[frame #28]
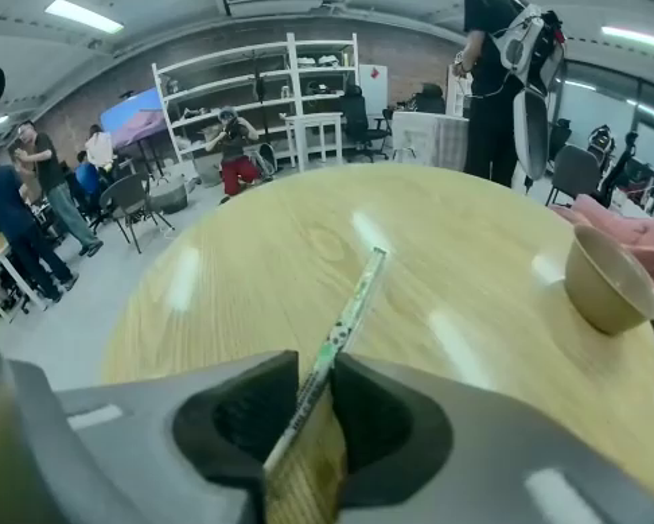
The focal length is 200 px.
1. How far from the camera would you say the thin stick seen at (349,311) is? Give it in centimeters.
13.9 cm.
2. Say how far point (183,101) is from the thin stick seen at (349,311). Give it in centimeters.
399.3 cm.
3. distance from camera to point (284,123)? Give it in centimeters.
285.6 cm.
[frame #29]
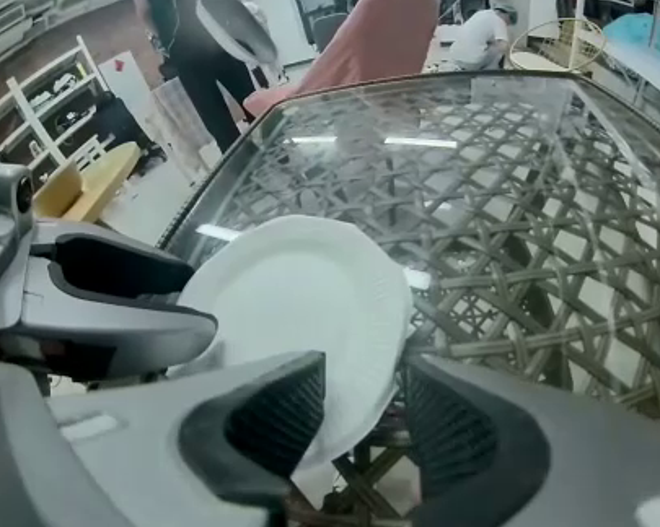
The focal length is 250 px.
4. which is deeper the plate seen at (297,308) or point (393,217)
Point (393,217).
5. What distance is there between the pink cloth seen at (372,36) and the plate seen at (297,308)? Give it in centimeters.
73.0 cm.
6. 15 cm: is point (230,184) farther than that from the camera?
Yes.
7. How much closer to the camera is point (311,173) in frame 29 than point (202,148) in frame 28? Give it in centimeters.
242.0 cm.
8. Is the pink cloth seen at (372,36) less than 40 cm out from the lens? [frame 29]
No.
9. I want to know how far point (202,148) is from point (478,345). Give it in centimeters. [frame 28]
382.4 cm.
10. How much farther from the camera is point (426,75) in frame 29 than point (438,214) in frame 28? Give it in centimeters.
12.0 cm.
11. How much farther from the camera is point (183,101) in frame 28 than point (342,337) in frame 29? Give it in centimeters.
208.7 cm.
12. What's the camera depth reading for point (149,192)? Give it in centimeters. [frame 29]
228.4 cm.
